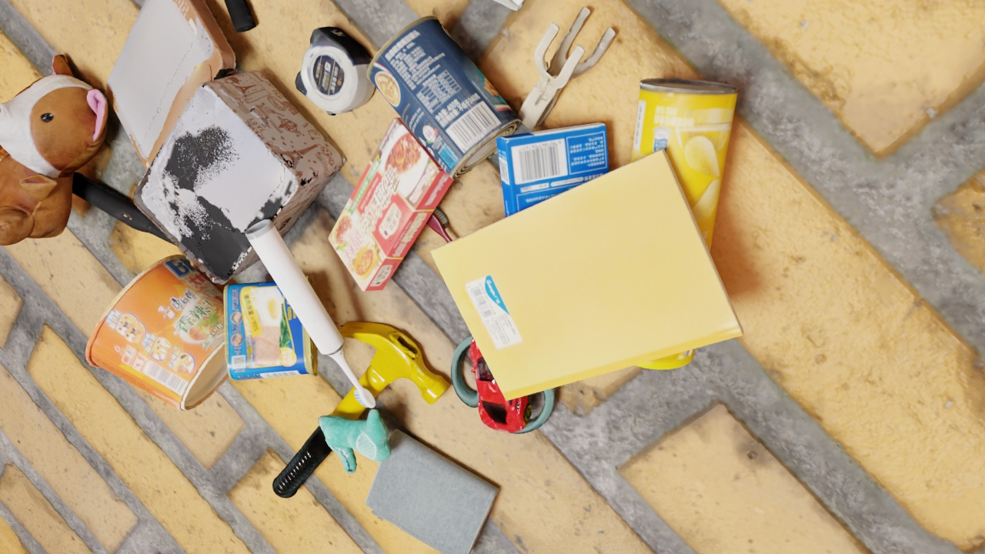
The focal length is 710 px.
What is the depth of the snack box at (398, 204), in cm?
65.2
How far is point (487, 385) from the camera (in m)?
0.63
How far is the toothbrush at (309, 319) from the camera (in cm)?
68.2
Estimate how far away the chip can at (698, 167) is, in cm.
53.7
